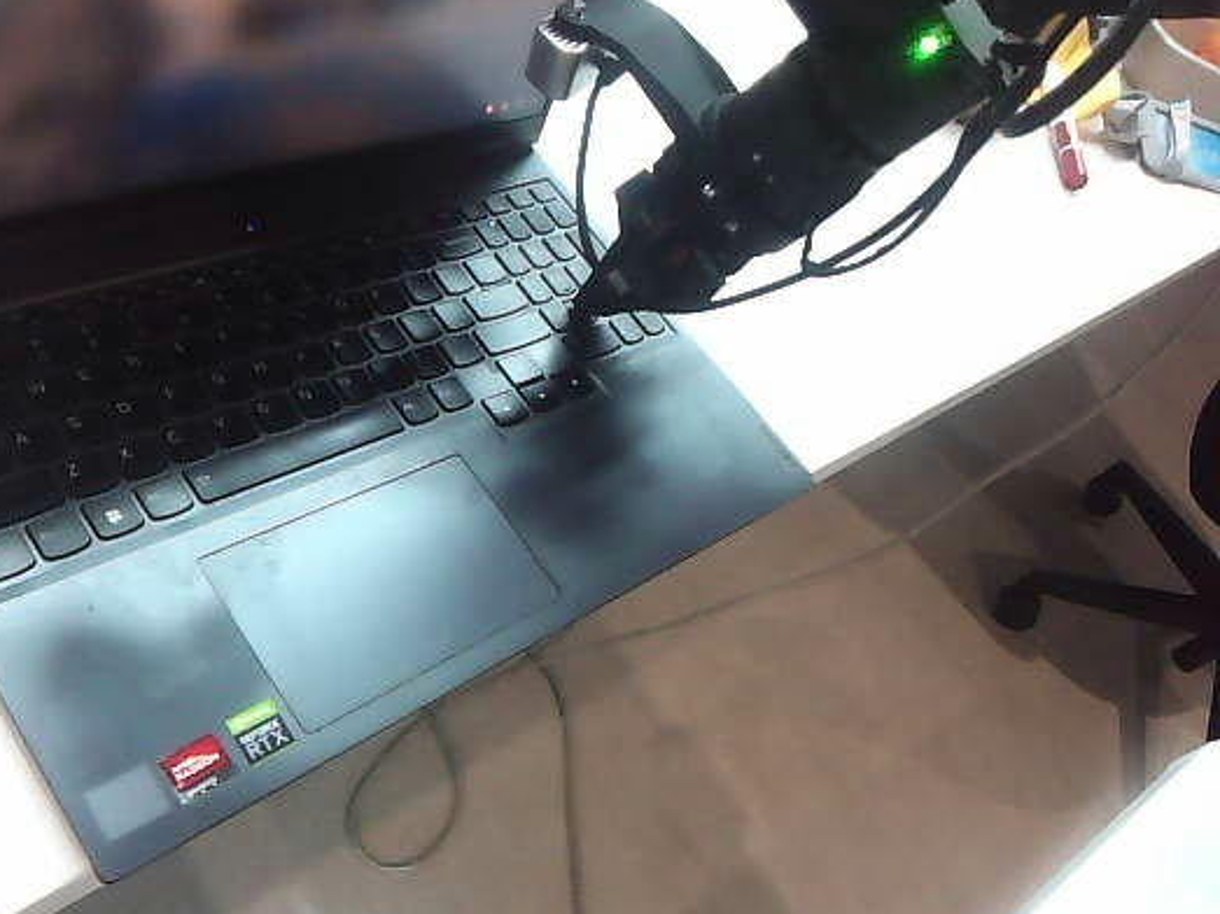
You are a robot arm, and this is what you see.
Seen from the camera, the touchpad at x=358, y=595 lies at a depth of 39.0 cm.
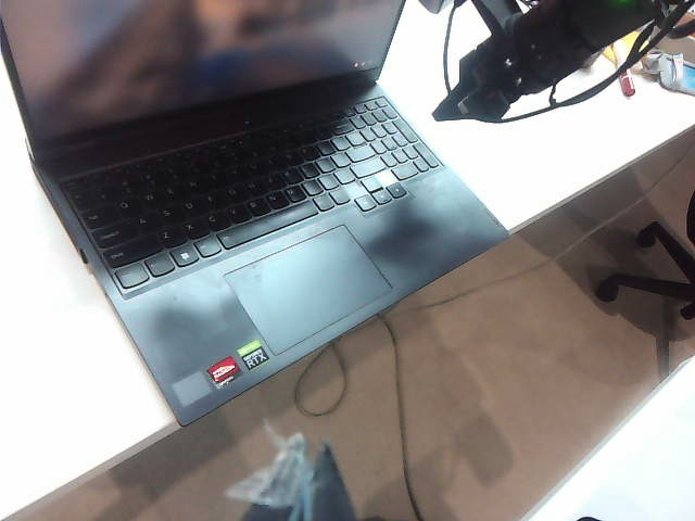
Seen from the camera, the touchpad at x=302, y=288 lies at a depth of 39.5 cm.
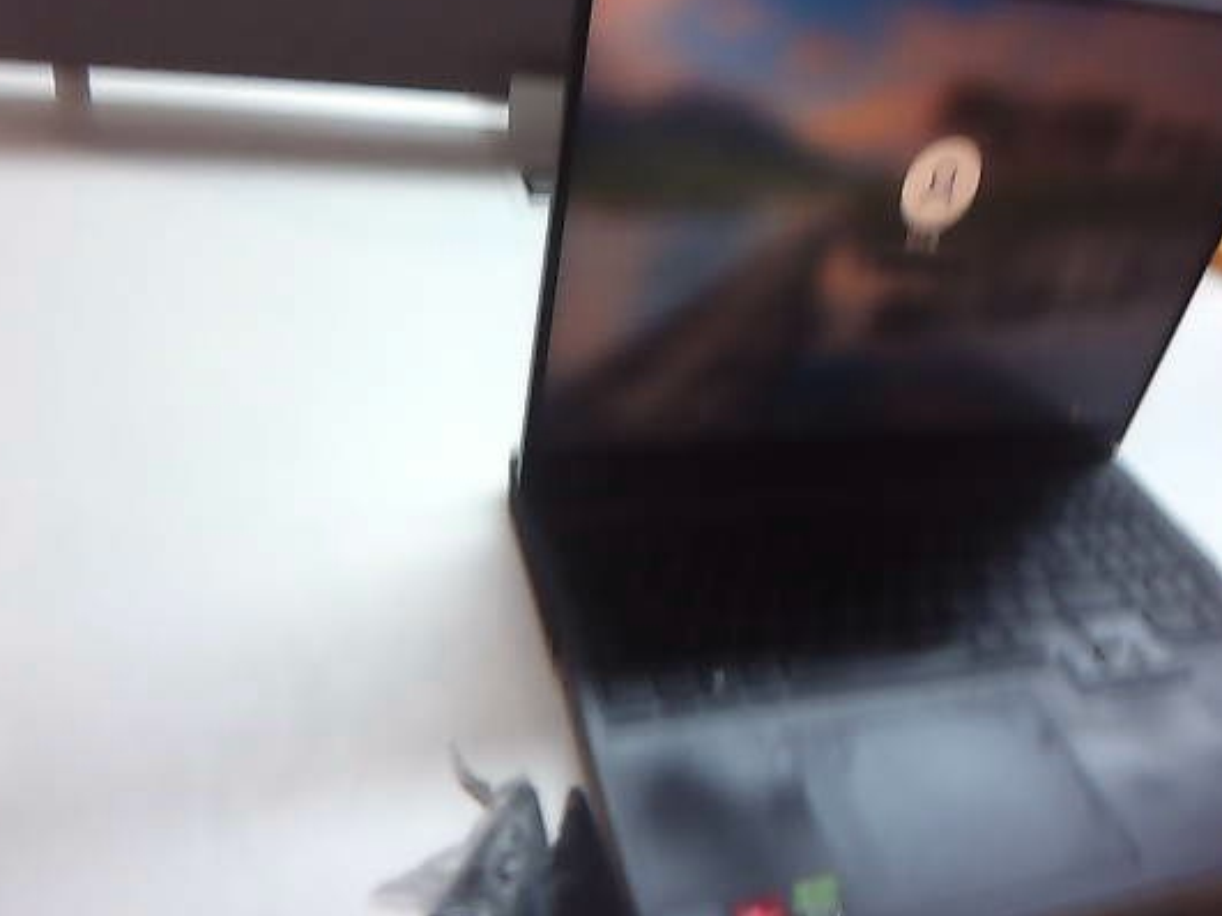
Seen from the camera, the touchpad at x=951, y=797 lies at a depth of 40.3 cm.
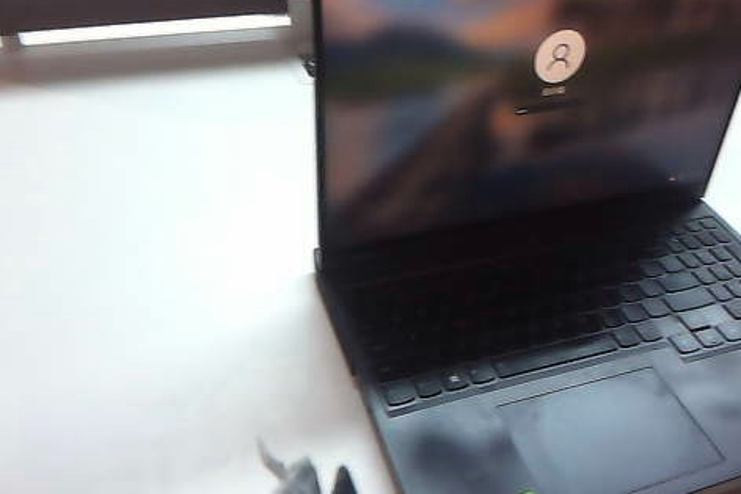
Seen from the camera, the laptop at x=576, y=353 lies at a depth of 49.6 cm.
